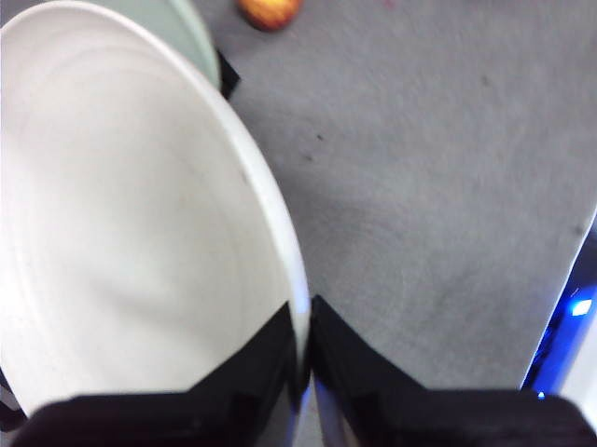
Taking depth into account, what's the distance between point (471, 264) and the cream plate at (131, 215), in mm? Around 301 mm, point to point.
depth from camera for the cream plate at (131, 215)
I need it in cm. It's roughly 17.9 cm from the lens.
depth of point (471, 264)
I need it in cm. Somewhere near 37.9 cm.
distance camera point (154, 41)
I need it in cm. Looks like 12.9 cm.
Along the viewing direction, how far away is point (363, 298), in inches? That's 15.5 in.
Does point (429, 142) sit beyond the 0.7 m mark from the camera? nope
